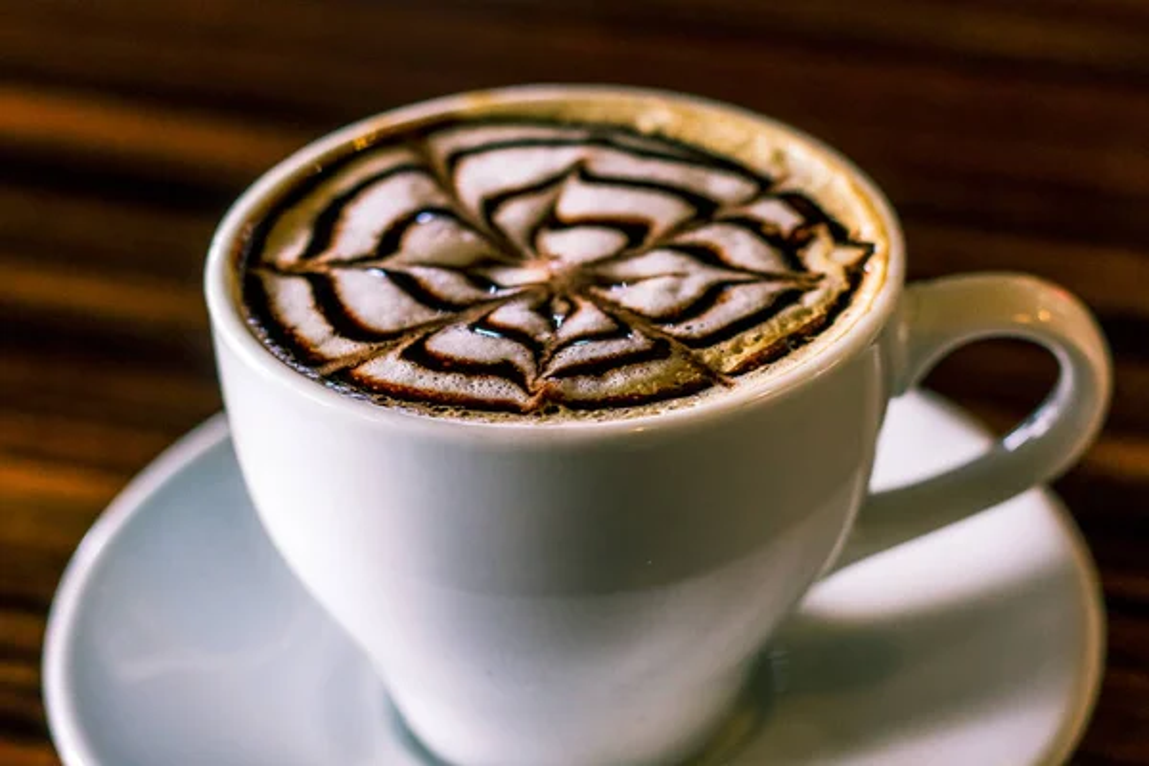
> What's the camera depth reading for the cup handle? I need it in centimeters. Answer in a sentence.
Measured from the camera, the cup handle is 28.5 centimetres away.
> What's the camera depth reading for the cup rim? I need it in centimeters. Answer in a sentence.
Measured from the camera, the cup rim is 23.8 centimetres away.
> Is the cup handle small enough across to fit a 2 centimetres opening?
Nope.
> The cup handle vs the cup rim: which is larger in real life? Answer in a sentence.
Regardless of how they appear in the image, the bigger of the cup rim and the cup handle is the cup rim.
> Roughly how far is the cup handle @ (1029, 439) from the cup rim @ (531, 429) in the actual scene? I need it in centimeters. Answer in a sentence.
The distance of the cup handle @ (1029, 439) from the cup rim @ (531, 429) is about 8.3 centimetres.
